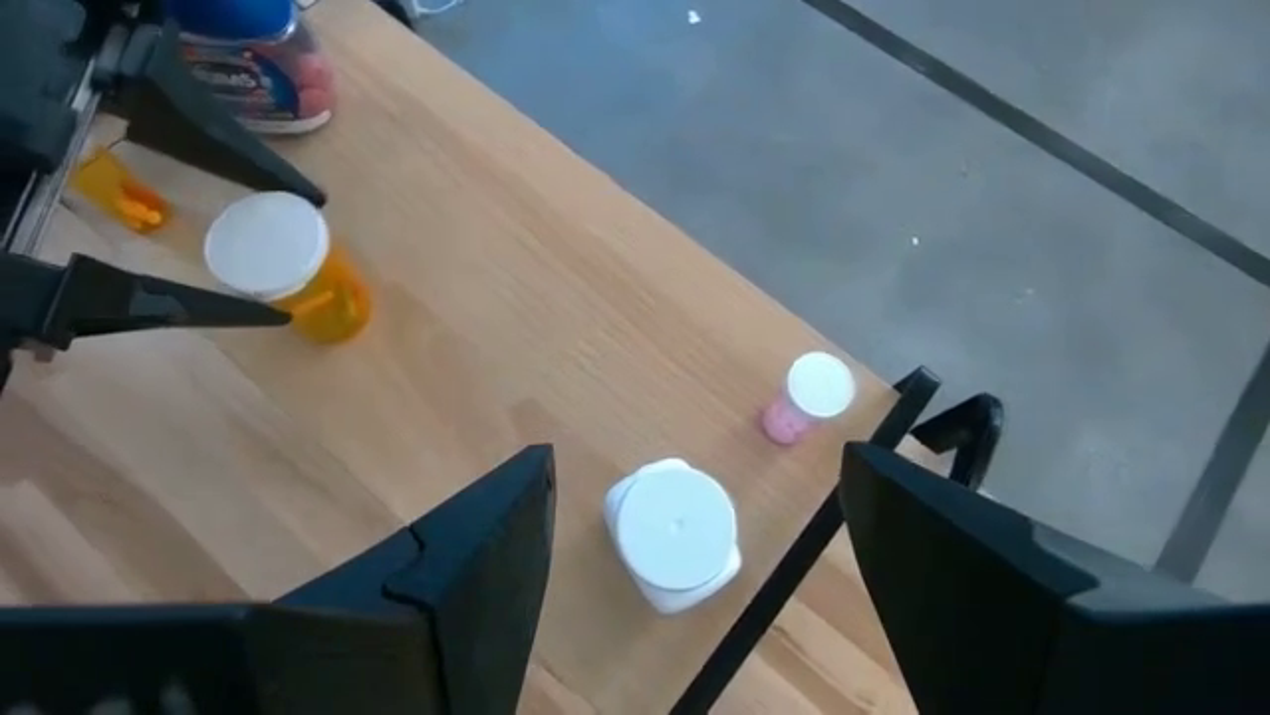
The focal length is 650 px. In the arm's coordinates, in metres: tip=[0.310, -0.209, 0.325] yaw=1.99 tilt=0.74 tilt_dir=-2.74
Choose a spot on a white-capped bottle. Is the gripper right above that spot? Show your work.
White-capped bottle: pixel (675, 527)
Where the gripper would land: (678, 538)
Offset right in the image ≈ -0.001 m
Offset up in the image ≈ 0.004 m
Image right, in the arm's axes = (cos(yaw), sin(yaw)) = (cos(1.99), sin(1.99)) = (-0.407, 0.913)
Image up, in the arm's axes = (-sin(yaw), cos(yaw)) = (-0.913, -0.407)
Move = offset right × image right + offset up × image up = -0.001 × (-0.407, 0.913) + 0.004 × (-0.913, -0.407) = (-0.003, -0.003) m
Goal = tip + move = (0.310, -0.209) + (-0.003, -0.003) = (0.307, -0.212) m
Length of the move = √((-0.003)² + (-0.003)²) = 0.004 m
Lined up (within 0.02 m)? 0.004 < 0.02, so yes
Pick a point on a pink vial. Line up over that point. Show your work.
Pink vial: pixel (806, 398)
Where the gripper would land: (678, 538)
Offset right in the image ≈ 0.050 m
Offset up in the image ≈ 0.054 m
Image right, in the arm's axes = (cos(yaw), sin(yaw)) = (cos(1.99), sin(1.99)) = (-0.407, 0.913)
Image up, in the arm's axes = (-sin(yaw), cos(yaw)) = (-0.913, -0.407)
Move = offset right × image right + offset up × image up = 0.050 × (-0.407, 0.913) + 0.054 × (-0.913, -0.407) = (-0.070, 0.024) m
Goal = tip + move = (0.310, -0.209) + (-0.070, 0.024) = (0.240, -0.185) m
Length of the move = √((-0.070)² + 0.024²) = 0.074 m
Lined up to begin with (within 0.02 m)? 0.074 ≥ 0.02, so no
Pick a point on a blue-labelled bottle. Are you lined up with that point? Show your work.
Blue-labelled bottle: pixel (251, 72)
Where the gripper would land: (678, 538)
Offset right in the image ≈ -0.198 m
Offset up in the image ≈ 0.214 m
Image right, in the arm's axes = (cos(yaw), sin(yaw)) = (cos(1.99), sin(1.99)) = (-0.407, 0.913)
Image up, in the arm's axes = (-sin(yaw), cos(yaw)) = (-0.913, -0.407)
Move = offset right × image right + offset up × image up = -0.198 × (-0.407, 0.913) + 0.214 × (-0.913, -0.407) = (-0.115, -0.268) m
Goal = tip + move = (0.310, -0.209) + (-0.115, -0.268) = (0.195, -0.477) m
Length of the move = √((-0.115)² + (-0.268)²) = 0.292 m
Lined up (within 0.02 m)? 0.292 ≥ 0.02, so no
